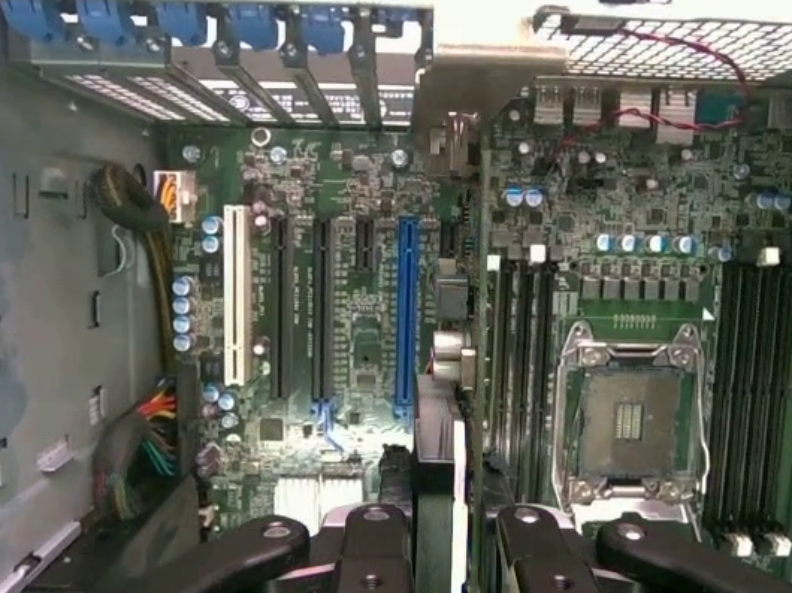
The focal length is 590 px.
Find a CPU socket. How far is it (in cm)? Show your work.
Pixel: (629, 421)
Endpoints: (626, 496), (630, 343)
Apparent span = √((630 − 626)² + (496 − 343)²) = 153 px
Real span ≈ 8.0 cm
Distance from the camera = focal length × real span ÷ apparent span = 590 × 8.0 ÷ 153 = 30.8 cm
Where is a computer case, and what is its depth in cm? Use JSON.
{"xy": [24, 295], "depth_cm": 18.7}
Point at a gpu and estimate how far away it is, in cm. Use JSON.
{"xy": [437, 481], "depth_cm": 12.6}
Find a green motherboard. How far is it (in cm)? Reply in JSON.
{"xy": [369, 354], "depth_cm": 29.5}
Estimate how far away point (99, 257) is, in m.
0.23
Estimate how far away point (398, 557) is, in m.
0.09
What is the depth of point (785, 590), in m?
0.08
